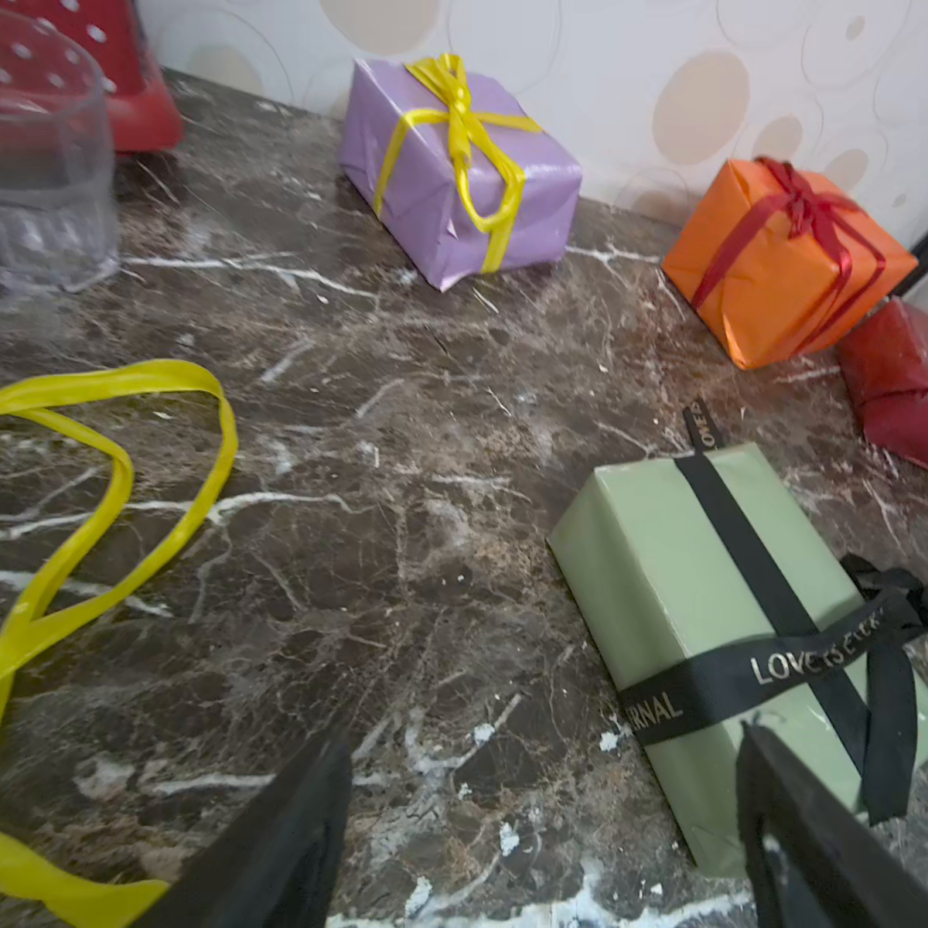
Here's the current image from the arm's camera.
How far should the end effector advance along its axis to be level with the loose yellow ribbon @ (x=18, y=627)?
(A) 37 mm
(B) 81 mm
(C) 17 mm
B
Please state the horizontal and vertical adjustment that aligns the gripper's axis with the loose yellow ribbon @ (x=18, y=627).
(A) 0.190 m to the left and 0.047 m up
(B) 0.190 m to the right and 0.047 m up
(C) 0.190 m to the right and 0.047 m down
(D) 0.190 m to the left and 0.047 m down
D
